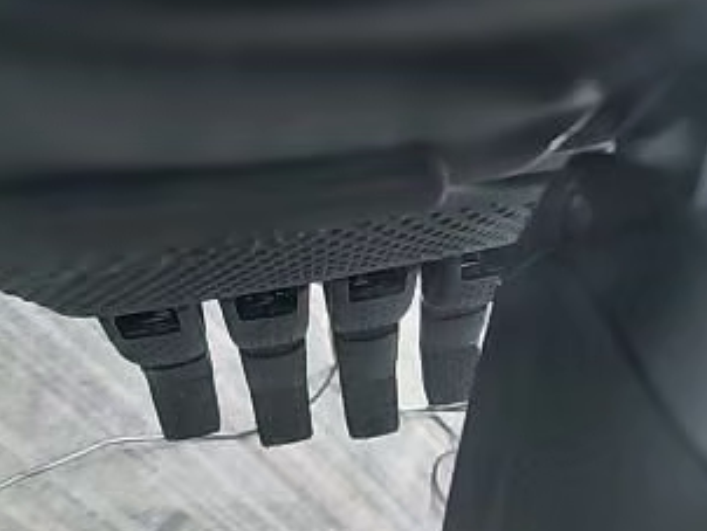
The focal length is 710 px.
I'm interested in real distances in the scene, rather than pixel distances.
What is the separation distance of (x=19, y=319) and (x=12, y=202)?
0.658 m

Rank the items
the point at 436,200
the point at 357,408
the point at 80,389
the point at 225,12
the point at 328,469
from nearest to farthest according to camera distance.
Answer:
the point at 225,12 → the point at 436,200 → the point at 357,408 → the point at 80,389 → the point at 328,469

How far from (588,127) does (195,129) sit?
0.117 feet

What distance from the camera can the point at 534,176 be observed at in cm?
7.4

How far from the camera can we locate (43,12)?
51mm

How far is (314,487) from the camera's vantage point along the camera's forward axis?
0.958 m

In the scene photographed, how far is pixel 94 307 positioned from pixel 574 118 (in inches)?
2.86

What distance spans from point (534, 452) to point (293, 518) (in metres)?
0.924

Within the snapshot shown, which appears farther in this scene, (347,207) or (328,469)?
(328,469)

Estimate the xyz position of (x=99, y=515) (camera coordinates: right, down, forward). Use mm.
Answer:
(-258, 254, 720)

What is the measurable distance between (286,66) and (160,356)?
9.6 centimetres

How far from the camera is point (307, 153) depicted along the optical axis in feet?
0.214

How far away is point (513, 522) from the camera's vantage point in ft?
0.212

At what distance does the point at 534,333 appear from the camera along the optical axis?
0.062 meters

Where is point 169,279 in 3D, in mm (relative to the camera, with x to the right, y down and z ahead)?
(-25, 2, 96)

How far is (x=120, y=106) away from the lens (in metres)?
0.058

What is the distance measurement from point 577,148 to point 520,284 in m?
0.014

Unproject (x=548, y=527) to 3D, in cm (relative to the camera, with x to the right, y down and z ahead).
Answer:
(1.7, 2.3, 6.1)

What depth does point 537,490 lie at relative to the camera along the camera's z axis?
0.062 metres

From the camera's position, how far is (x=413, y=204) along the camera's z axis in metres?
0.071

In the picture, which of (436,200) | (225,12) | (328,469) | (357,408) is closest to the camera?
(225,12)

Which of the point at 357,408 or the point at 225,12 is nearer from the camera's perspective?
the point at 225,12

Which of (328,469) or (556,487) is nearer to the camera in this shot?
(556,487)
